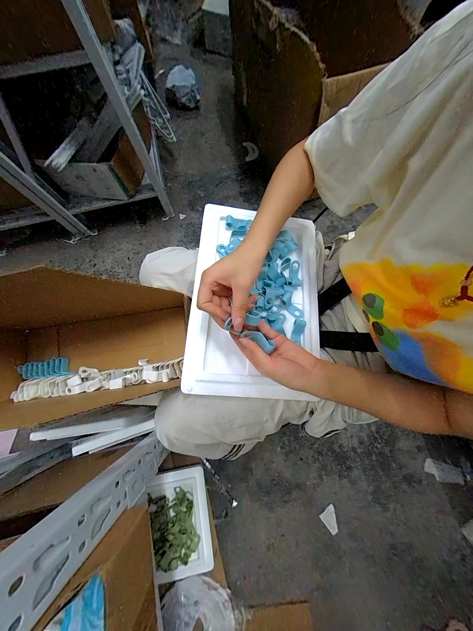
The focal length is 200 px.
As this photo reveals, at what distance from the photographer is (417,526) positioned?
66.0 cm

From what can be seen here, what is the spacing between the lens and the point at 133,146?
2.278 ft

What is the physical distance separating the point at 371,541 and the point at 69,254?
5.186 feet

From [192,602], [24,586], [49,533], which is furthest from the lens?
[192,602]

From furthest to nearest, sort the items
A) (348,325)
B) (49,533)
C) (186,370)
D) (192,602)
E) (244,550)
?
(244,550) > (192,602) > (348,325) > (186,370) > (49,533)

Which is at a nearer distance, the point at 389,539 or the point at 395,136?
the point at 395,136

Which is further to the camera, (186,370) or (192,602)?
(192,602)

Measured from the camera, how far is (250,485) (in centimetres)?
69.2

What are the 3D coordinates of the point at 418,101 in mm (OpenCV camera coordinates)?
(150, -176, 169)

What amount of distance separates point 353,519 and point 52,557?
33.80 inches

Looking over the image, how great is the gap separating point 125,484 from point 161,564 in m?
0.376

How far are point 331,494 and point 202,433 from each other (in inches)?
25.81

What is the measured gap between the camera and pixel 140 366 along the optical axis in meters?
0.419

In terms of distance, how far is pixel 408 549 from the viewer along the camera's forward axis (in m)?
0.647

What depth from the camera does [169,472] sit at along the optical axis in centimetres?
52.6

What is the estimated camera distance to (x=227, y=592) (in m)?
0.520

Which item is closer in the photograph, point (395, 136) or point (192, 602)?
point (395, 136)

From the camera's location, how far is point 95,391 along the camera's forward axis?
0.404 m

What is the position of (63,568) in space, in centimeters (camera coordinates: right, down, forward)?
(-14.8, 21.7, 17.6)

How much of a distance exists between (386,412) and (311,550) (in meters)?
0.723

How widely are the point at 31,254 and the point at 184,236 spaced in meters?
0.735

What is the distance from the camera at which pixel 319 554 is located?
642 millimetres

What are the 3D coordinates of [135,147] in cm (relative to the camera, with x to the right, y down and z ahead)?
(-34.5, -57.2, 69.8)
